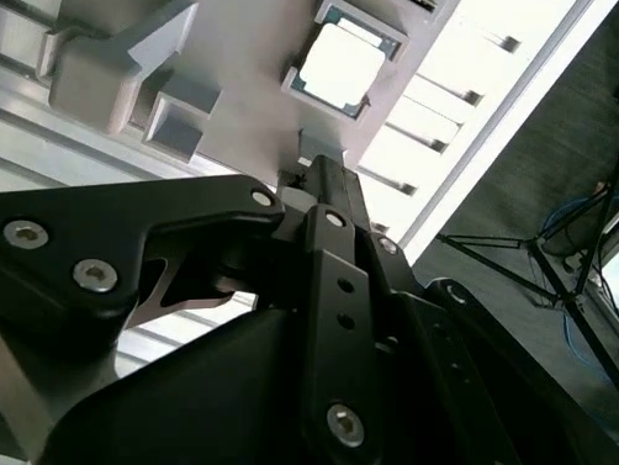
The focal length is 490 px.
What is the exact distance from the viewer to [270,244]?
0.358 feet

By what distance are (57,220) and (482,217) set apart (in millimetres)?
1405

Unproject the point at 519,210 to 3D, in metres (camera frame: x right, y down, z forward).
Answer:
(0.582, -0.062, 1.369)

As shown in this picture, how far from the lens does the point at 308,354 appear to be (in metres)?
0.074

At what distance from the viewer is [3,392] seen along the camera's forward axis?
0.233 feet

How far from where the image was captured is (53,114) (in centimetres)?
33.7

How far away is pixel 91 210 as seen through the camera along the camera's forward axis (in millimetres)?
83

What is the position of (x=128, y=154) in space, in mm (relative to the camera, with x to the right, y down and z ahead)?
(-133, -57, 355)

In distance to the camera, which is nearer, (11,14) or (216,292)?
(216,292)

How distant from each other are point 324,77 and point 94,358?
0.260 metres

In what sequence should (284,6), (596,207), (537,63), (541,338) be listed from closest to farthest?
1. (284,6)
2. (537,63)
3. (596,207)
4. (541,338)

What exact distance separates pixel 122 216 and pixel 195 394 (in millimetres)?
36

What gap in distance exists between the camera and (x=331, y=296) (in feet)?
0.289

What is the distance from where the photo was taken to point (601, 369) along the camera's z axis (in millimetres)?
1684

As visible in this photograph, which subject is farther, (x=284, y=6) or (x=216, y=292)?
(x=284, y=6)

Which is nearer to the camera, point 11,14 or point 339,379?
point 339,379

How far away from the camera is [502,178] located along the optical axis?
1310 mm

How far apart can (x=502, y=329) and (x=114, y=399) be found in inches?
3.40

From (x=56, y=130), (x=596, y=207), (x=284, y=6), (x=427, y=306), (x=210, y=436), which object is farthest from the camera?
(x=596, y=207)

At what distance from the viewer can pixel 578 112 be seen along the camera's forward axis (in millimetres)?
1203

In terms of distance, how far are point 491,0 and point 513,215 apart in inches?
46.33

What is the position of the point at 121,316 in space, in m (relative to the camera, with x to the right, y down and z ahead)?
(-0.027, 0.012, 0.070)

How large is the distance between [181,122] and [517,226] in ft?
4.140
